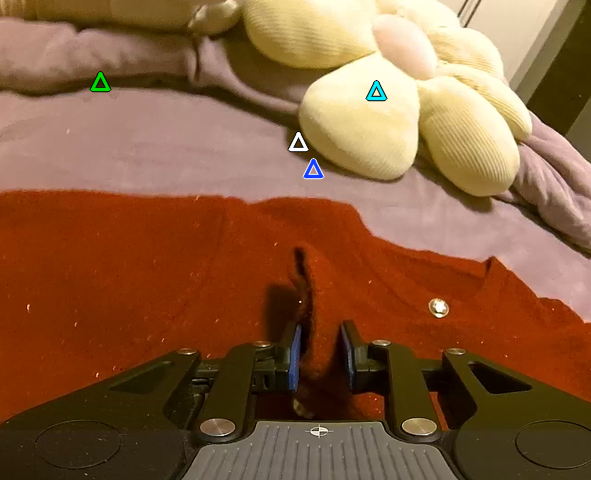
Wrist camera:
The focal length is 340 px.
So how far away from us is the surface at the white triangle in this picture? 40.8 cm
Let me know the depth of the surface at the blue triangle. 37.6 cm
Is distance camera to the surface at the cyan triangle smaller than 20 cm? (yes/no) no
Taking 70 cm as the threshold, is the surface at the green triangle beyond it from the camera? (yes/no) no
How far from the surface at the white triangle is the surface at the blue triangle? 5.5 cm
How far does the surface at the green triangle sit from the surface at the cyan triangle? 36.0 cm
